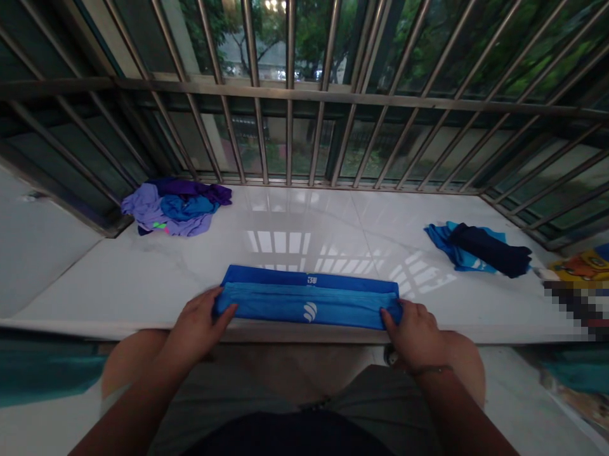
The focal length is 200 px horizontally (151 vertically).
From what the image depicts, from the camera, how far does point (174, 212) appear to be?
2.038 ft

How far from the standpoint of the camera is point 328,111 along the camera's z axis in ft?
2.13

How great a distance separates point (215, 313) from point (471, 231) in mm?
800

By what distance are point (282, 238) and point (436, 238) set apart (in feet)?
3.00

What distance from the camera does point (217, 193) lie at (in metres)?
0.75

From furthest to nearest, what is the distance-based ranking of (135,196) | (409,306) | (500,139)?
(500,139)
(135,196)
(409,306)

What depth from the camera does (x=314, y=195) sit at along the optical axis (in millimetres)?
957

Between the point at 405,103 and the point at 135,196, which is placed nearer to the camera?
the point at 405,103

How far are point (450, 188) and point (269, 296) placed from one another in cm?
100.5

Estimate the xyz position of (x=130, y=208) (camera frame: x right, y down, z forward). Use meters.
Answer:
(-0.554, -0.085, 0.625)

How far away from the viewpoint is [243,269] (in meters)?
0.52

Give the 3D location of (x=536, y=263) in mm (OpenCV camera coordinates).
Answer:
(743, 148, 635)

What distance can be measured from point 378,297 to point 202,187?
2.367 ft

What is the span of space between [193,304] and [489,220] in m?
1.23

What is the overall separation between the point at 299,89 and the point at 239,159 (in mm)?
377

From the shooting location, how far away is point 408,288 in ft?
5.29

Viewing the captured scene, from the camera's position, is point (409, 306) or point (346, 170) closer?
point (409, 306)

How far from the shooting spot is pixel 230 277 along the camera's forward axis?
0.51 meters

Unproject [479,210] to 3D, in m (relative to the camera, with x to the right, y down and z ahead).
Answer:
(0.824, -0.114, 0.918)

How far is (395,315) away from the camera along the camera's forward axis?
46.1 centimetres

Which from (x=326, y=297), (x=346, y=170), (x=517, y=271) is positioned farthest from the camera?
(x=346, y=170)

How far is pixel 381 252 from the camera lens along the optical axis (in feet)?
4.35

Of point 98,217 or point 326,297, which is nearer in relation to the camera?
point 326,297
